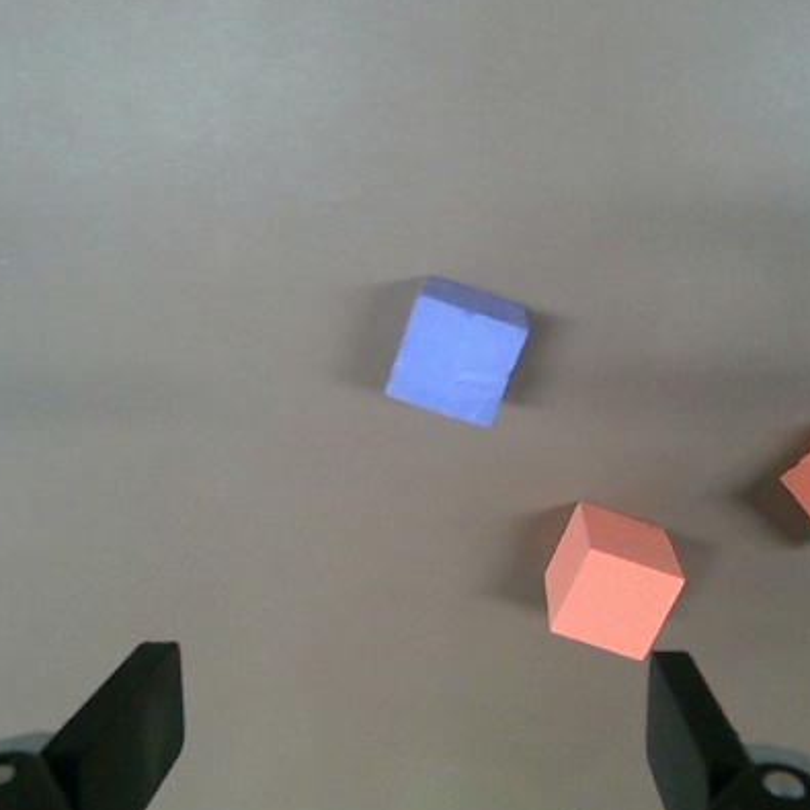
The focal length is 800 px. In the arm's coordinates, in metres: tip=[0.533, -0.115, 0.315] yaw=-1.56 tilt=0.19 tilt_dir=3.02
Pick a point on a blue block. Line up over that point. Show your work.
Blue block: pixel (466, 335)
Spot straight below the gripper: (457, 372)
Offset right in the picture ≈ 0.004 m
Offset up in the picture ≈ 0.020 m
Picture right, in the arm's axes = (cos(yaw), sin(yaw)) = (cos(-1.56), sin(-1.56)) = (0.011, -1.000)
Picture up, in the arm's axes = (-sin(yaw), cos(yaw)) = (1.000, 0.011)
Move = offset right * picture right + offset up * picture up = 0.004 * (0.011, -1.000) + 0.020 * (1.000, 0.011) = (0.020, -0.004) m
New position = tip + move = (0.533, -0.115) + (0.020, -0.004) = (0.553, -0.119) m
Length of the move = sqrt(0.020^2 + (-0.004)^2) = 0.02040 m
Already lined up (within 0.02 m)? 0.02040 >= 0.02, so no
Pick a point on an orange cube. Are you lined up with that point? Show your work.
Orange cube: pixel (616, 577)
Spot straight below the gripper: (457, 372)
Offset right in the picture ≈ 0.087 m
Offset up in the picture ≈ -0.122 m
Picture right, in the arm's axes = (cos(yaw), sin(yaw)) = (cos(-1.56), sin(-1.56)) = (0.011, -1.000)
Picture up, in the arm's axes = (-sin(yaw), cos(yaw)) = (1.000, 0.011)
Move = offset right * picture right + offset up * picture up = 0.087 * (0.011, -1.000) + (-0.122) * (1.000, 0.011) = (-0.121, -0.088) m
New position = tip + move = (0.533, -0.115) + (-0.121, -0.088) = (0.412, -0.203) m
Length of the move = sqrt((-0.121)^2 + (-0.088)^2) = 0.150 m
Lined up (within 0.02 m)? 0.150 >= 0.02, so no
